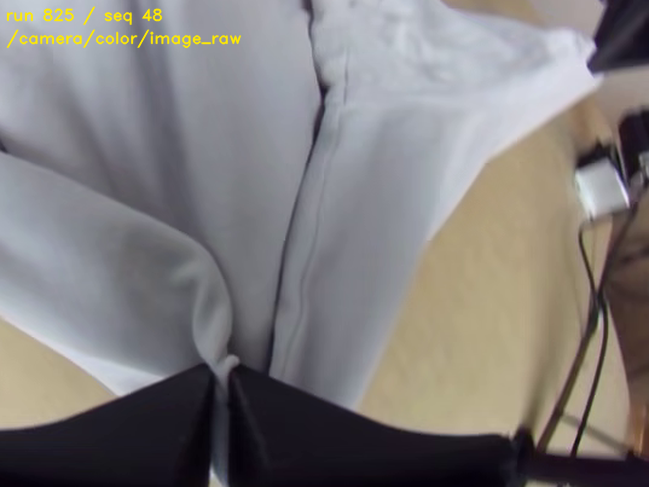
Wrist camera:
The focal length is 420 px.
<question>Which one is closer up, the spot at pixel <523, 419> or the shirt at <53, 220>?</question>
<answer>the shirt at <53, 220></answer>
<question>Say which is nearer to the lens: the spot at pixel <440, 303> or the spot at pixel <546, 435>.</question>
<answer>The spot at pixel <440, 303> is the nearer one.</answer>
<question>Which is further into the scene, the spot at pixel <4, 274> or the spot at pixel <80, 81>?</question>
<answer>It's the spot at pixel <80, 81>.</answer>
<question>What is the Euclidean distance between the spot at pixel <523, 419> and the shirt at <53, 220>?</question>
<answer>I get 357 mm.</answer>
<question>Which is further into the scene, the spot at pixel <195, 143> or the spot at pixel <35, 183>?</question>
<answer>It's the spot at pixel <195, 143>.</answer>
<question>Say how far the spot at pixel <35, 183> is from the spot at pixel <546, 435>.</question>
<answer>Just about 421 mm.</answer>
